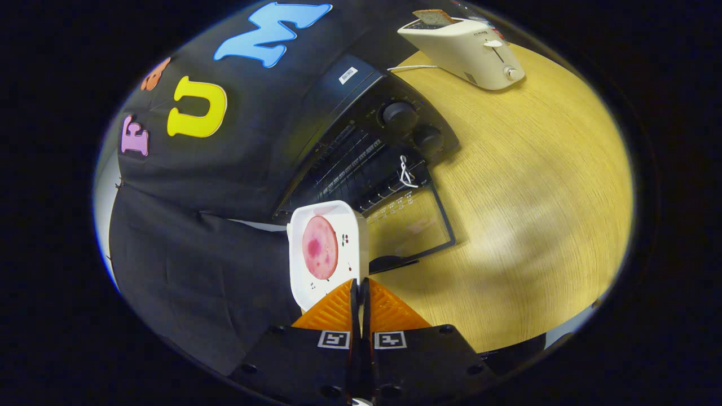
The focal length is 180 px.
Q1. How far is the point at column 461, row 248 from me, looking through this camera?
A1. It's 226 millimeters away.

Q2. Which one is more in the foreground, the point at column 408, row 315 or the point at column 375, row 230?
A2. The point at column 408, row 315 is closest.

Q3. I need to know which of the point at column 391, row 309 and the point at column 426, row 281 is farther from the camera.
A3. Probably the point at column 426, row 281.

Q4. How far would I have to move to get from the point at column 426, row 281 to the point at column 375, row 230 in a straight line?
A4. About 156 millimeters apart.

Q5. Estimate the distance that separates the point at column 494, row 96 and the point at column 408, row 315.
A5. Looks like 395 millimeters.

